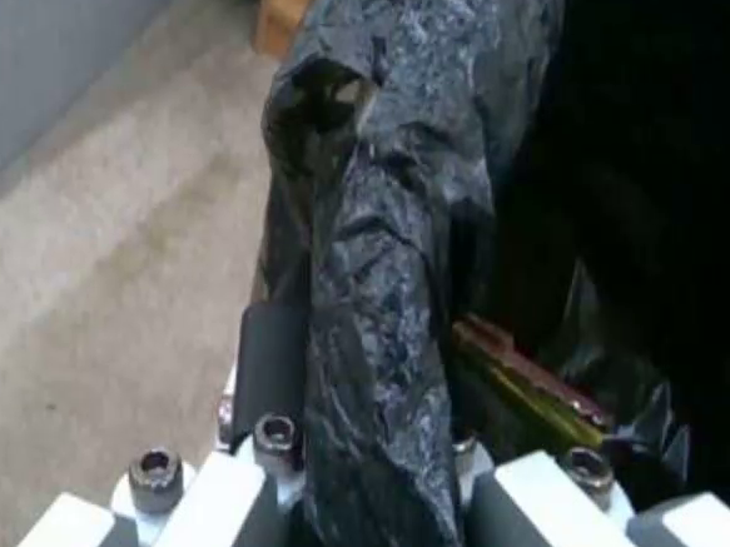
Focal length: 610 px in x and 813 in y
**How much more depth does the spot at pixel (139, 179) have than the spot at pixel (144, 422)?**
Roughly 6.3 in.

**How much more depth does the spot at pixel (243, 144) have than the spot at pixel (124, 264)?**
Roughly 6.8 in.

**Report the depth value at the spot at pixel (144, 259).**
Roughly 25.6 in.

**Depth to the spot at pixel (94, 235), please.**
Roughly 25.3 in.

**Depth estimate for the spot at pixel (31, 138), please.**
Roughly 26.6 in.

